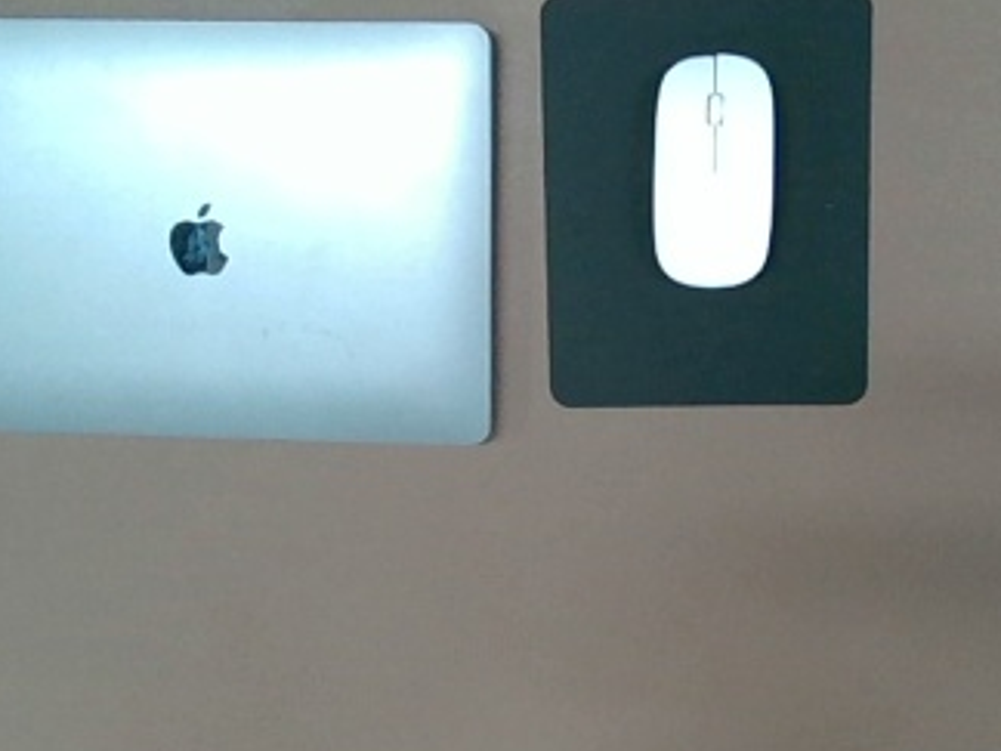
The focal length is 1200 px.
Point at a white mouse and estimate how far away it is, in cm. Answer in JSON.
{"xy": [712, 109], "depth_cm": 59.0}
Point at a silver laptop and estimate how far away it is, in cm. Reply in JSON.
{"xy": [190, 227], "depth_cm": 61.4}
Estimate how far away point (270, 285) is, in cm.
61.8
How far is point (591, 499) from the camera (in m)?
0.636
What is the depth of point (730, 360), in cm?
62.1
